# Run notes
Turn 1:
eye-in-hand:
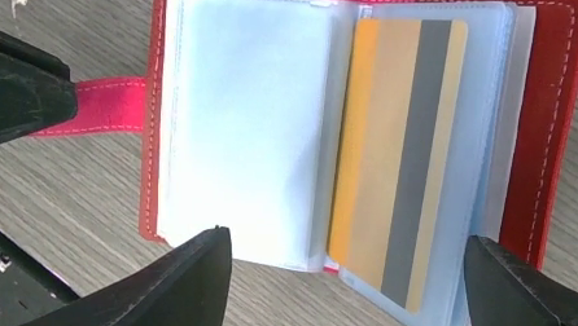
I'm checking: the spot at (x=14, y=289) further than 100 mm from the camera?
Yes
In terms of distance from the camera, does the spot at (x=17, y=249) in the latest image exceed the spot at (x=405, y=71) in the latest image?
Yes
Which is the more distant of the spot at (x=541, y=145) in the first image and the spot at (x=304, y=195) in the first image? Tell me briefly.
That would be the spot at (x=304, y=195) in the first image.
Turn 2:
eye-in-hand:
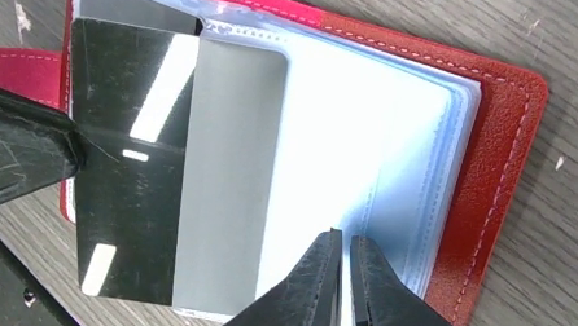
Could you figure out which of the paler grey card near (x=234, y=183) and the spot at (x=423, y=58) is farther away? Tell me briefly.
The paler grey card near (x=234, y=183) lies farther out.
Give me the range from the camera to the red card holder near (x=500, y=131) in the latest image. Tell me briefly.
Maybe 128 mm.
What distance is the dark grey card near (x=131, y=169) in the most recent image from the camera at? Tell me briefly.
I'd say 159 mm.
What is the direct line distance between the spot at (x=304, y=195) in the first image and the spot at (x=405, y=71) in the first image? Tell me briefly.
About 61 mm.
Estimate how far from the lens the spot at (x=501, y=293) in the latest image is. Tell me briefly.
The spot at (x=501, y=293) in the latest image sits about 138 mm away.
